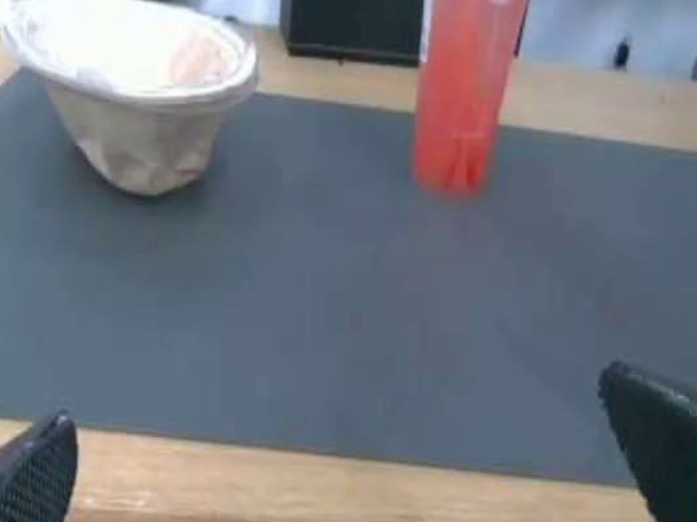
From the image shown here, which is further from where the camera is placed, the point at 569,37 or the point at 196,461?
the point at 569,37

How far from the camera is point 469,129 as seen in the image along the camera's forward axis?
0.478 metres

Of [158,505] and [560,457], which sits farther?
[560,457]

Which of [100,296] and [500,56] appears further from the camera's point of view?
[500,56]

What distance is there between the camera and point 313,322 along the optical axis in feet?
1.111

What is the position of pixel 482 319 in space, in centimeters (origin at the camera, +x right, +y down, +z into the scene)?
(7.3, 2.6, 36.8)

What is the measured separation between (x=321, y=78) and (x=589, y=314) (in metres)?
0.385

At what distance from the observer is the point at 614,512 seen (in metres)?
0.270

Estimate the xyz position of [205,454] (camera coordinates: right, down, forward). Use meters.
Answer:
(-0.059, 0.060, 0.253)

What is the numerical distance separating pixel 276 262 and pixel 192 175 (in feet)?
0.297

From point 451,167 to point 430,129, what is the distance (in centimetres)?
2.6

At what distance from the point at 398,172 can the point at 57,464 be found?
1.425 feet

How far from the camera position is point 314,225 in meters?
0.425

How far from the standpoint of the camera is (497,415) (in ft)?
1.003

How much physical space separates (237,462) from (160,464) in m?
0.031

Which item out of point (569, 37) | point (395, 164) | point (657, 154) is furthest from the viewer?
point (569, 37)

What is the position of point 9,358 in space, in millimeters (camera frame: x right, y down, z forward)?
(-155, 33, 276)

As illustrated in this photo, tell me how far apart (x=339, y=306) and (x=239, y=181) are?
145 mm

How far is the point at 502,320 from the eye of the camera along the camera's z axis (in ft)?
1.220

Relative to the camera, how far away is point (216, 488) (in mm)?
241

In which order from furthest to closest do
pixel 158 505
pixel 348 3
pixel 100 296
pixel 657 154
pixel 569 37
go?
pixel 569 37, pixel 348 3, pixel 657 154, pixel 100 296, pixel 158 505

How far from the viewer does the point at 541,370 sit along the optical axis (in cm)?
34.1

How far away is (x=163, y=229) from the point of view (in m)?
0.391
